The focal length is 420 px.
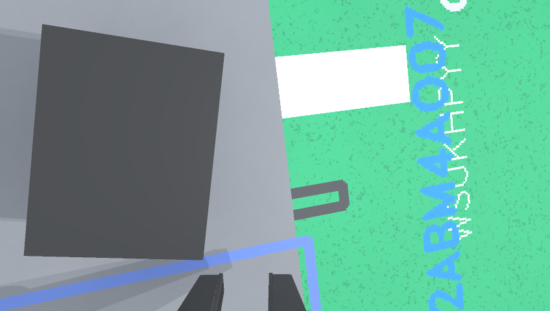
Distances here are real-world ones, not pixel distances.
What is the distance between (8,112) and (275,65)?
0.083 m

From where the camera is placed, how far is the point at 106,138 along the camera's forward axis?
0.099 meters

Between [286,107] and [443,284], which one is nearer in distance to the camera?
[286,107]

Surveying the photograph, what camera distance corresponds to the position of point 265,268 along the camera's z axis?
148mm

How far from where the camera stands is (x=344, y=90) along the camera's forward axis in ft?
0.494

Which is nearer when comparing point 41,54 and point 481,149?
point 41,54

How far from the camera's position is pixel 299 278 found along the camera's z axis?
152 millimetres

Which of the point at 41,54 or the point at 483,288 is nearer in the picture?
the point at 41,54

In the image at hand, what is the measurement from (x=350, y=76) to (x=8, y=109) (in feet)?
0.361

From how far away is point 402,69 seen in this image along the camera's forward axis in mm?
156

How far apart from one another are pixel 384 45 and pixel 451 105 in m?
0.037

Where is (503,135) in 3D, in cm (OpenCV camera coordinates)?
(9.3, -0.8, 17.0)

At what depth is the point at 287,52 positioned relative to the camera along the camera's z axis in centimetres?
14.4

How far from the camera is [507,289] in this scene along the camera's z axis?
0.178 metres

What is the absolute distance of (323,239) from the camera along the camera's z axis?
6.03 inches

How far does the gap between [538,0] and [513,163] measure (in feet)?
0.219

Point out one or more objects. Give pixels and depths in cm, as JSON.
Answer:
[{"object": "block", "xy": [121, 147], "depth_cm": 10.0}]

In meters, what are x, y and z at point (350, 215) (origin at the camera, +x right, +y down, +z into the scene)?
(0.028, 0.022, 0.155)
